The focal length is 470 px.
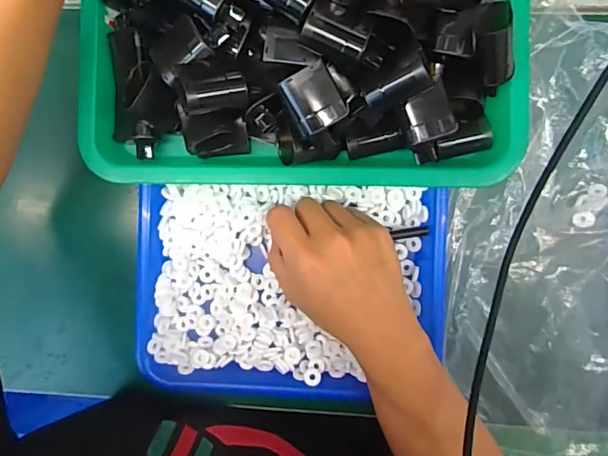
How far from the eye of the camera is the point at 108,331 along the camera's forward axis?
435 millimetres

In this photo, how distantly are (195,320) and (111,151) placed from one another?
156 millimetres

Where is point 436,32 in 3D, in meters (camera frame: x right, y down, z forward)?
(0.094, -0.140, 0.333)

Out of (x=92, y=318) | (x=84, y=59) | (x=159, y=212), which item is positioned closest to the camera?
(x=84, y=59)

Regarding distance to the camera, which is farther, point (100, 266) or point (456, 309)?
point (100, 266)

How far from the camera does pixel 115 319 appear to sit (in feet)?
1.44

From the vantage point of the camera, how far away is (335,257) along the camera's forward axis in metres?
0.32

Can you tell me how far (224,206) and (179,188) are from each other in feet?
0.13

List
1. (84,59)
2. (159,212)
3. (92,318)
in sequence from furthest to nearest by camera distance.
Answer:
(92,318), (159,212), (84,59)

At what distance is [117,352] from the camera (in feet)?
1.44

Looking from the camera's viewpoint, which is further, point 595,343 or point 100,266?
point 100,266

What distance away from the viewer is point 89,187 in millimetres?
422

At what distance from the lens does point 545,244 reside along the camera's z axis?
1.301 ft

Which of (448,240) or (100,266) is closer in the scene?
(448,240)

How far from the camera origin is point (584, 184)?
37.7 cm

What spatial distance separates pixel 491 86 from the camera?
0.33 meters

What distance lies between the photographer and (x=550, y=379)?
397 mm

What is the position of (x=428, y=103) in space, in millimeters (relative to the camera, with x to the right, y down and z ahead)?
(86, -86, 324)

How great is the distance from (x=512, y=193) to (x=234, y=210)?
224 mm

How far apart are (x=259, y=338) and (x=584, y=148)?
301mm

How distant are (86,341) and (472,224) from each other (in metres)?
0.36

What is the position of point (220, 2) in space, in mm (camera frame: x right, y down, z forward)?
(-56, -151, 306)

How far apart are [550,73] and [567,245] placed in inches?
5.48
